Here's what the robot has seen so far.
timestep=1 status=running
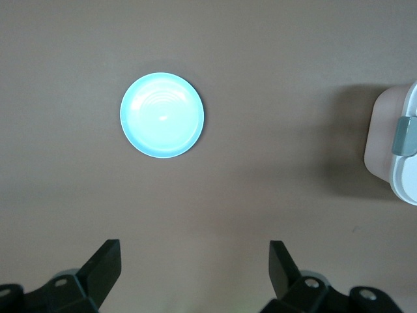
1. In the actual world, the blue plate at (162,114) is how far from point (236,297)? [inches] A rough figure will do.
20 in
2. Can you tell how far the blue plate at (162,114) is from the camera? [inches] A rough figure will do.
22 in
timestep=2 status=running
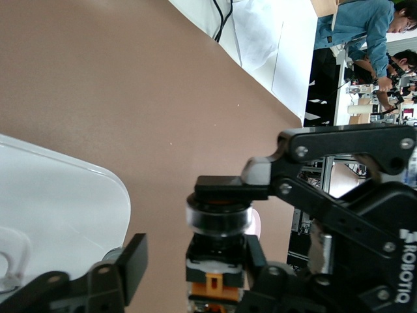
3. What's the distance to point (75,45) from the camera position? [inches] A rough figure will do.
15 in
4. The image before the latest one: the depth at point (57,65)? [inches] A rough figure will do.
22 in
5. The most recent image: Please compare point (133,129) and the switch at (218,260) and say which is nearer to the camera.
the switch at (218,260)
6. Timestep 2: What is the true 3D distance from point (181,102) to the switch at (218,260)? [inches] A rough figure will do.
19 in
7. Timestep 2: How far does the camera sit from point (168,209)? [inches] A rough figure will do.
22 in
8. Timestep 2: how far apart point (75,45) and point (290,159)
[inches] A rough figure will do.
15 in
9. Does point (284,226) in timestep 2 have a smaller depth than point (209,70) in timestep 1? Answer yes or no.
no
